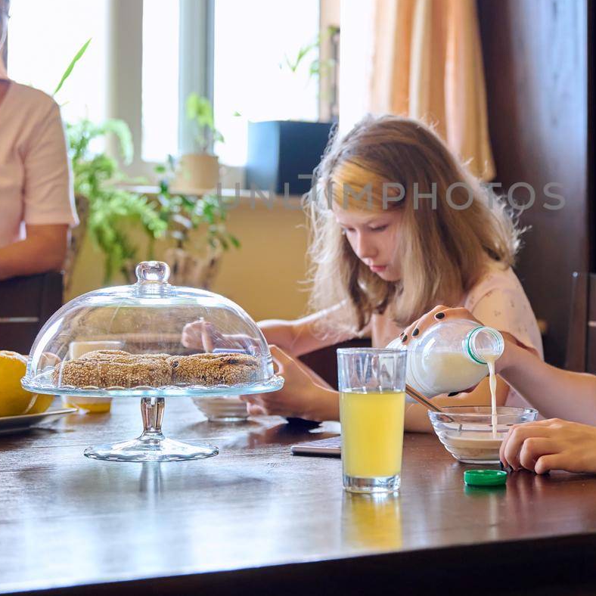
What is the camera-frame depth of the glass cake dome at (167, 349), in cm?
129.1
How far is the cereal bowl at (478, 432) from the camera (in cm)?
121.7
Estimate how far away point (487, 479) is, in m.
1.068
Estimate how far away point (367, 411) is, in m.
1.050
